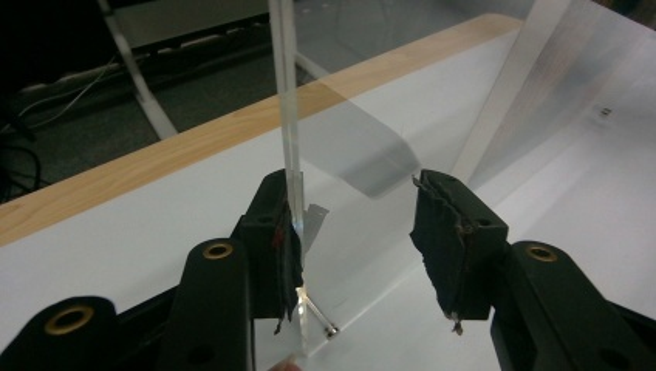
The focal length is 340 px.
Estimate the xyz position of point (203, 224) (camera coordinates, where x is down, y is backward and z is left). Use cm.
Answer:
(2.8, -23.1, 8.5)

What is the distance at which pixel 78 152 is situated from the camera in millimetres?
1297

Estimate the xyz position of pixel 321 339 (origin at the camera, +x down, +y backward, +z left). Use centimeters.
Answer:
(8.1, -17.5, 0.3)

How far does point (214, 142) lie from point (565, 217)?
0.971ft

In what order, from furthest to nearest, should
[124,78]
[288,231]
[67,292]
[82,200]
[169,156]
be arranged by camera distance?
[124,78] → [169,156] → [82,200] → [67,292] → [288,231]

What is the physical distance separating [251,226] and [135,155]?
0.941 feet

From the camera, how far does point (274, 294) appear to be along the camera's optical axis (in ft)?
0.26

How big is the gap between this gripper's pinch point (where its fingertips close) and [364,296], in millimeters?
98

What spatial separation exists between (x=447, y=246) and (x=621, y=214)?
22.7 cm

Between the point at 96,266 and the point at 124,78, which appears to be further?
the point at 124,78

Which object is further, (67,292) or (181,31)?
(181,31)

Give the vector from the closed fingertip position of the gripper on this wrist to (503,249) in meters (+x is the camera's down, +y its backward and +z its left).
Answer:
(0.008, 0.037, -0.030)

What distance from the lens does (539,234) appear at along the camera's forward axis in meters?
0.22

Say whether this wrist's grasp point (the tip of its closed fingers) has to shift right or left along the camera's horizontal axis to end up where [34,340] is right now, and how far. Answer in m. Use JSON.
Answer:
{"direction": "left", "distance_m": 0.056}

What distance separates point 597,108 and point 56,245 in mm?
468

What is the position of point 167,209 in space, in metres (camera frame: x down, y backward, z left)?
(0.018, -0.242, 0.115)

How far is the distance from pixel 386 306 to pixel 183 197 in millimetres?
165

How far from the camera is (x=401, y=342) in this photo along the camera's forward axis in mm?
173

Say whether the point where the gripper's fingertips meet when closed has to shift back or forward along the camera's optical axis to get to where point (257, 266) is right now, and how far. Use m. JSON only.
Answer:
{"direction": "back", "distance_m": 0.034}

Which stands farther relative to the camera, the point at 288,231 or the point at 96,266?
the point at 96,266

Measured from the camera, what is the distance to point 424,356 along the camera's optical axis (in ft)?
0.55

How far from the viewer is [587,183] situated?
252 millimetres

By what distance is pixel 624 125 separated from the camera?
0.30m

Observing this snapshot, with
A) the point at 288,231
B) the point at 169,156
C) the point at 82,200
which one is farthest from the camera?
the point at 169,156

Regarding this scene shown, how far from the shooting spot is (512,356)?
0.07 metres

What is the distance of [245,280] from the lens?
0.208 ft

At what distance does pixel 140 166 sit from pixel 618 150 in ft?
1.35
